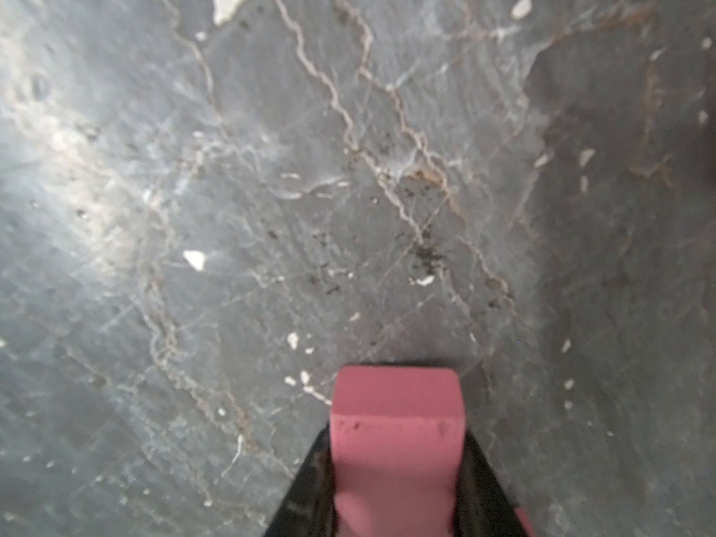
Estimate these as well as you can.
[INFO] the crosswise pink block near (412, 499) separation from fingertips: 0.012m.
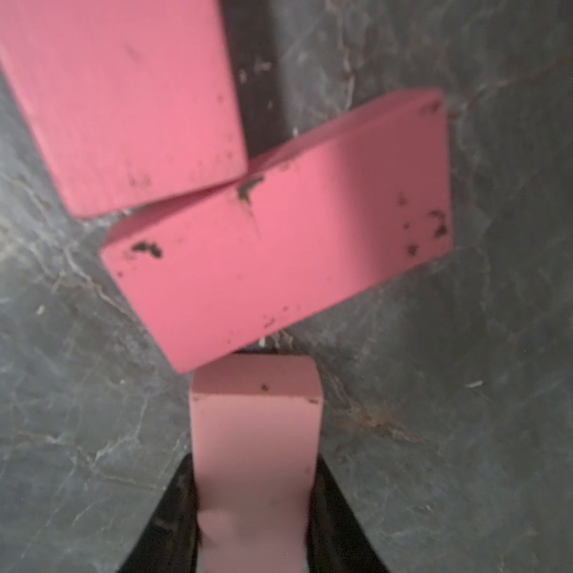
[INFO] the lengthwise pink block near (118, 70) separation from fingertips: 0.096m.
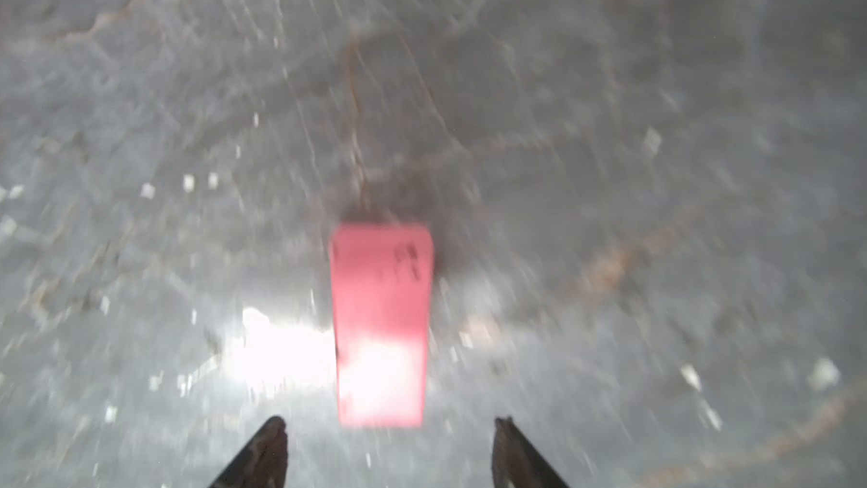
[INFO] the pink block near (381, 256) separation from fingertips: 0.049m.
